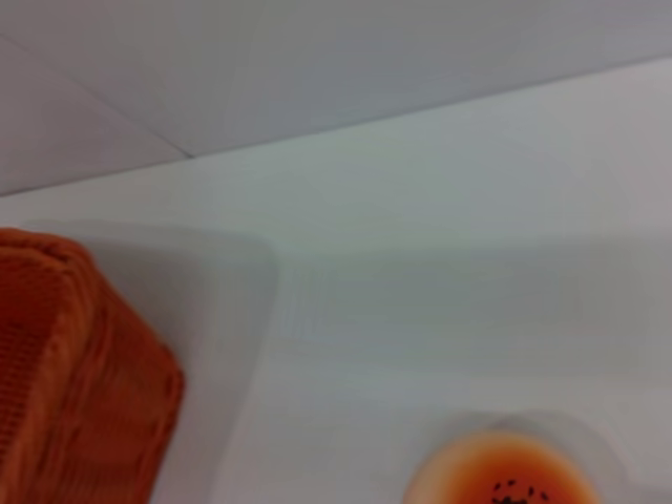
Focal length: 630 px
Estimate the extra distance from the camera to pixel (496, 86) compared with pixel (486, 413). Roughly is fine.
With pixel (486, 413) set to zero depth, pixel (496, 86) sits at 0.06 m.
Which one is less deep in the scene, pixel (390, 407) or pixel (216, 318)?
Comparing how far pixel (390, 407) and pixel (216, 318) are from the camera, the nearer is pixel (390, 407).
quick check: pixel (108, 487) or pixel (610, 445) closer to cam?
Measured from the camera, the closer of pixel (108, 487) and pixel (610, 445) is pixel (610, 445).
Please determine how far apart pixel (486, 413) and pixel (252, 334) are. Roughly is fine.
The segment joining pixel (486, 413) and pixel (252, 334) has a length of 0.17 m.
